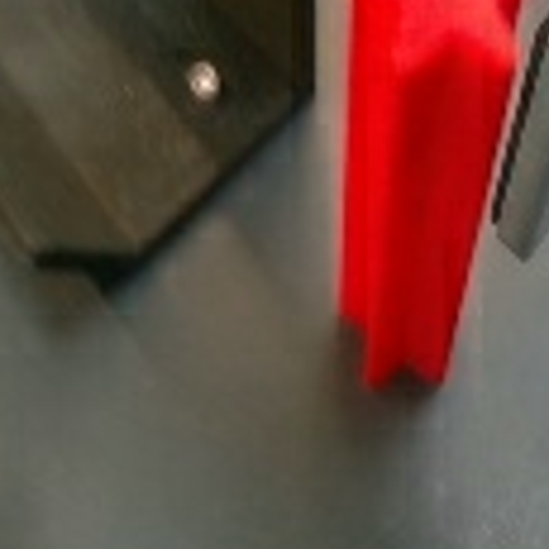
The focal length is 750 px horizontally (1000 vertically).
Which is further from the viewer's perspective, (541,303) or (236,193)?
(236,193)

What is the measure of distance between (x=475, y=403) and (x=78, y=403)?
112 millimetres

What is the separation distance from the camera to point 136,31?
264 millimetres

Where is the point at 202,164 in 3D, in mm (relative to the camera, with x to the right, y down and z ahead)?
(-23, -27, 240)

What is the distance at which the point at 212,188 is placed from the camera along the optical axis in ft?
0.79

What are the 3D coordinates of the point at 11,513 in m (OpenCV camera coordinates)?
(-0.069, 0.047, 0.207)

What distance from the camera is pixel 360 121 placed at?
0.530 feet

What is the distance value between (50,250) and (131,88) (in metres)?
0.07

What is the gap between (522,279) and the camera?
0.738ft

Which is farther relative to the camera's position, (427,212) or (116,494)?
(116,494)

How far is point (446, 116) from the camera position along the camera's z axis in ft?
0.46

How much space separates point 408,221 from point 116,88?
0.13 m

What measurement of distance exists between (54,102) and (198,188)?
0.188 ft

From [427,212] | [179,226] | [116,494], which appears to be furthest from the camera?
[179,226]

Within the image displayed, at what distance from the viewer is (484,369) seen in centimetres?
21.5

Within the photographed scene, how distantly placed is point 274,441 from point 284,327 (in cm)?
2.6

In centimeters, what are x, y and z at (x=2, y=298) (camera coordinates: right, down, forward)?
(-8.2, 0.5, 23.3)

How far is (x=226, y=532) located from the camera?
20.2 centimetres

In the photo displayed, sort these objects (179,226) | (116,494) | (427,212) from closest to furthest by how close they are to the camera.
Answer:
1. (427,212)
2. (116,494)
3. (179,226)

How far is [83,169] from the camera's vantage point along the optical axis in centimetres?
24.1

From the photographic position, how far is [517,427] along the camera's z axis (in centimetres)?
20.8

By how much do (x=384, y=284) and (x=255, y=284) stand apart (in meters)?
0.06
